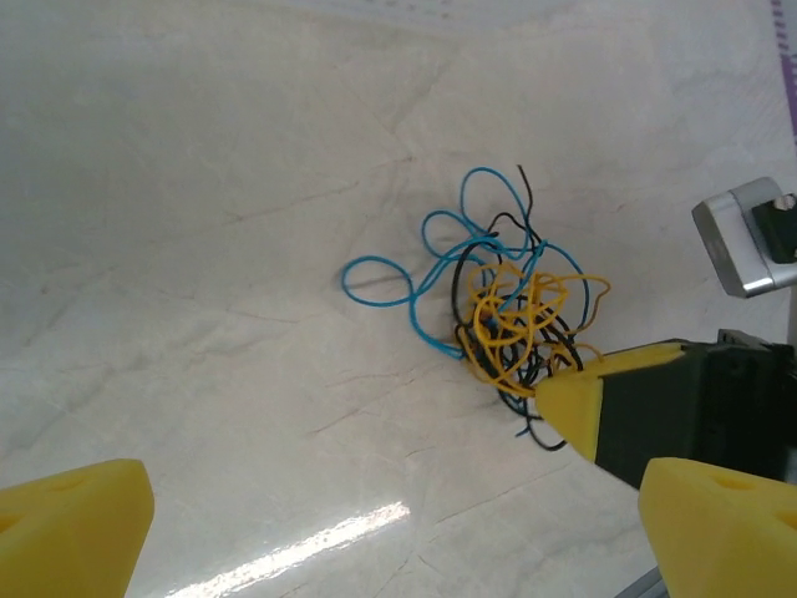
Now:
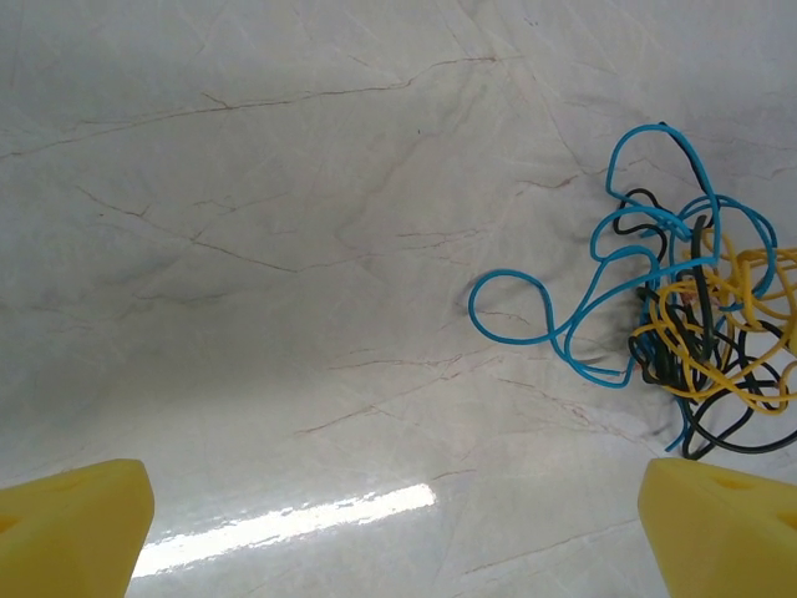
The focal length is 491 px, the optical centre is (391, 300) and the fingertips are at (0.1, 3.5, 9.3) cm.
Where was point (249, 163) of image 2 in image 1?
[258, 254]
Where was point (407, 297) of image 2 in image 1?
[371, 331]
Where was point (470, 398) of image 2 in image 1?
[424, 395]
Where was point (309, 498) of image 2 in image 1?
[325, 481]
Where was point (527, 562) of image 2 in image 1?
[480, 510]
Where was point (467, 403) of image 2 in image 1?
[422, 399]
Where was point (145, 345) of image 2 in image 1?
[203, 385]
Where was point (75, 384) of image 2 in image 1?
[161, 417]
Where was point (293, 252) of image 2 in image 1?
[292, 309]
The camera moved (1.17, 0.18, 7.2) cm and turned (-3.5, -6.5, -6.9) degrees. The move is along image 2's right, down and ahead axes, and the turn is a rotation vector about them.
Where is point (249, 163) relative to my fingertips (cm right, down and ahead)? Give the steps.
In image 1: (258, 254)
Lens distortion: small
Without the rotation = (258, 254) rotated by (3.5, 6.5, 6.9) degrees = (323, 213)
Parallax in x = 323 - 249 = 74 px
Pixels from centre = 323 - 391 = -68 px
Depth = (focal length · move right - pixels from centre · move ahead) / parallax = (491 · 1.17 - (-68) · 7.2) / 74 = (574.47 - (-489.6)) / 74 = 1064.07 / 74 = 14.4 cm
Right of the camera = (x - centre x) · depth / focal length = (249 - 391) · 14.4 / 491 = -4.2 cm
Down from the camera = (y - centre y) · depth / focal length = (163 - 300) · 14.4 / 491 = -4.0 cm
Offset = (right, down, depth) - fingertips = (-4.2, -4.0, 14.4) - (0.1, 3.5, 9.3) = (-4.3, -7.5, 5.1) cm
Between the fingers? no
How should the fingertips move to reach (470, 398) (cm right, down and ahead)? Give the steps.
In image 1: (424, 395)
Lens distortion: small
Without the rotation = (424, 395) rotated by (3.5, 6.5, 6.9) degrees = (470, 372)
Parallax in y = 372 - 398 = -26 px
Pixels from centre = 372 - 300 = 72 px
Depth = (focal length · move down - pixels from centre · move ahead) / parallax = (491 · 0.18 - 72 · 7.2) / (-26) = (88.38 - 518.4) / (-26) = -430.02 / (-26) = 16.5 cm
Right of the camera = (x - centre x) · depth / focal length = (470 - 391) · 16.5 / 491 = 2.7 cm
Down from the camera = (y - centre y) · depth / focal length = (398 - 300) · 16.5 / 491 = 3.3 cm
Offset = (right, down, depth) - fingertips = (2.7, 3.3, 16.5) - (0.1, 3.5, 9.3) = (2.6, -0.2, 7.2) cm
Between the fingers? no
